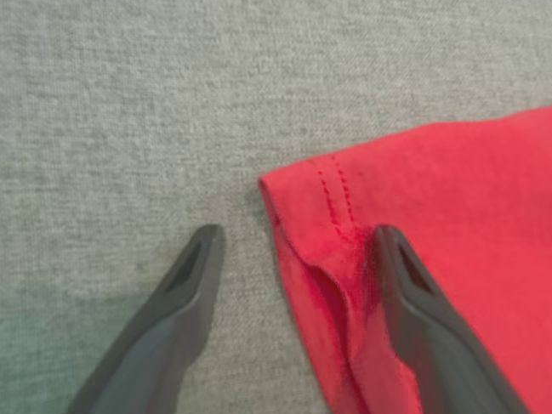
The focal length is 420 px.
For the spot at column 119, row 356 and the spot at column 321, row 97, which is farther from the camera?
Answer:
The spot at column 321, row 97.
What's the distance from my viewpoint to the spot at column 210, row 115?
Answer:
10.0 centimetres.
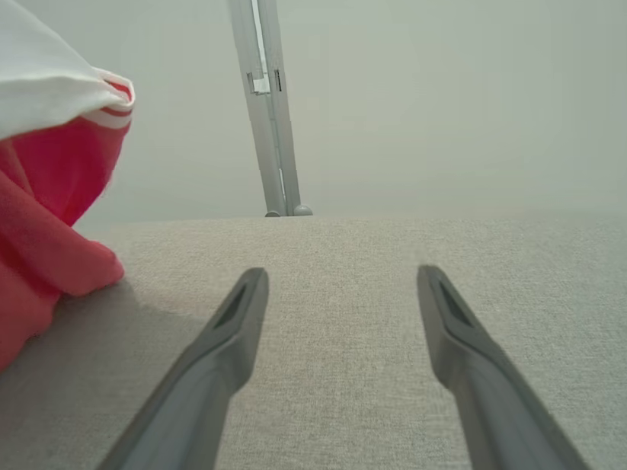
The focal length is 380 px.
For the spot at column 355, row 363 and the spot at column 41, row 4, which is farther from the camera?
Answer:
The spot at column 41, row 4.
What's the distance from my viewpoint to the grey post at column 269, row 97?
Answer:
63.5 centimetres.
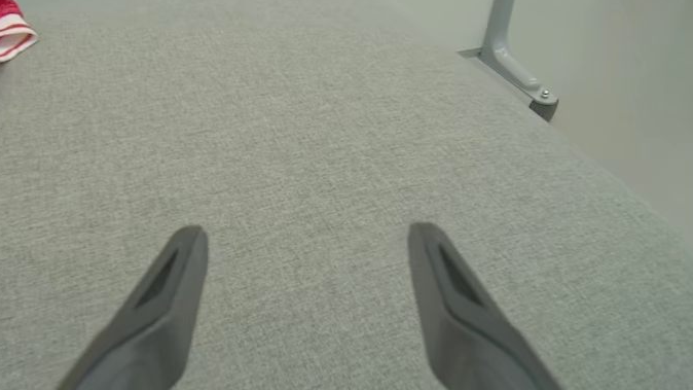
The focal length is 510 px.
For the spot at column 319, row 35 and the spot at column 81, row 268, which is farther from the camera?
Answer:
The spot at column 319, row 35.
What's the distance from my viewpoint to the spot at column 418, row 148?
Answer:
29.0 centimetres.
